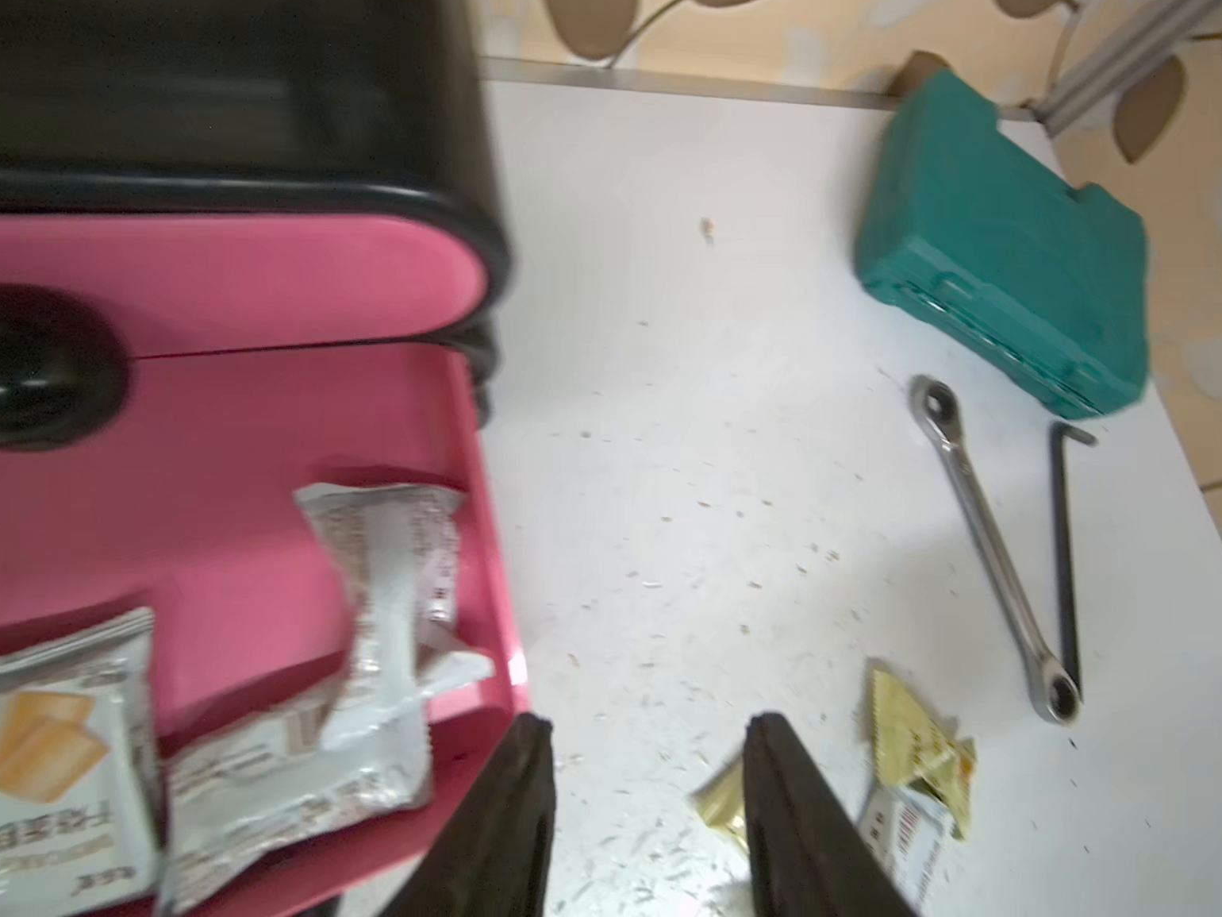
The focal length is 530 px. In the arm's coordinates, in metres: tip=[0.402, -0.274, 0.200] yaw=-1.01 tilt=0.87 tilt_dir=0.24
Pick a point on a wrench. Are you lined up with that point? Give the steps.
Wrench: pixel (932, 402)
Spot straight below the gripper: (519, 677)
Error right in the picture ~ 0.285 m
Error up in the picture ~ 0.170 m
Picture right, in the arm's axes = (cos(yaw), sin(yaw)) = (cos(-1.01), sin(-1.01)) = (0.532, -0.847)
Picture up, in the arm's axes = (-sin(yaw), cos(yaw)) = (0.847, 0.532)
Move = error right * picture right + error up * picture up = 0.285 * (0.532, -0.847) + 0.170 * (0.847, 0.532) = (0.296, -0.151) m
Goal = tip + move = (0.402, -0.274) + (0.296, -0.151) = (0.698, -0.425) m
Length of the move = sqrt(0.296**2 + (-0.151)**2) = 0.332 m
Lined up (within 0.02 m)? 0.332 >= 0.02, so no
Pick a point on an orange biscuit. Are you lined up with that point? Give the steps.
Orange biscuit: pixel (59, 749)
Spot straight below the gripper: (519, 677)
Error right in the picture ~ -0.139 m
Error up in the picture ~ -0.013 m
Picture right, in the arm's axes = (cos(yaw), sin(yaw)) = (cos(-1.01), sin(-1.01)) = (0.532, -0.847)
Picture up, in the arm's axes = (-sin(yaw), cos(yaw)) = (0.847, 0.532)
Move = error right * picture right + error up * picture up = -0.139 * (0.532, -0.847) + (-0.013) * (0.847, 0.532) = (-0.085, 0.111) m
Goal = tip + move = (0.402, -0.274) + (-0.085, 0.111) = (0.317, -0.163) m
Length of the move = sqrt((-0.085)**2 + 0.111**2) = 0.140 m
Lined up (within 0.02 m)? 0.140 >= 0.02, so no
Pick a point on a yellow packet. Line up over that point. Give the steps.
Yellow packet: pixel (932, 763)
Spot straight below the gripper: (519, 677)
Error right in the picture ~ 0.216 m
Error up in the picture ~ -0.044 m
Picture right, in the arm's axes = (cos(yaw), sin(yaw)) = (cos(-1.01), sin(-1.01)) = (0.532, -0.847)
Picture up, in the arm's axes = (-sin(yaw), cos(yaw)) = (0.847, 0.532)
Move = error right * picture right + error up * picture up = 0.216 * (0.532, -0.847) + (-0.044) * (0.847, 0.532) = (0.078, -0.206) m
Goal = tip + move = (0.402, -0.274) + (0.078, -0.206) = (0.480, -0.480) m
Length of the move = sqrt(0.078**2 + (-0.206)**2) = 0.220 m
Lined up already (within 0.02 m)? 0.220 >= 0.02, so no
